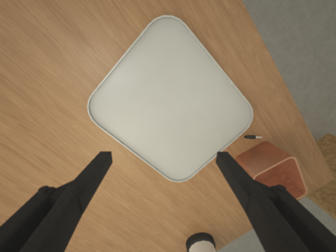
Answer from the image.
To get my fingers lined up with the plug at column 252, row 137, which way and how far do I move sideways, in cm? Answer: Right 20.6 cm
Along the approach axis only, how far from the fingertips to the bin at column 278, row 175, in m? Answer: 0.199 m
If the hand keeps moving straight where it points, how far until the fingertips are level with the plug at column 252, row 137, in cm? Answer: 19.1 cm
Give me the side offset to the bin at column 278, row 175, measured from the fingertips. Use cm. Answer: Right 30.4 cm
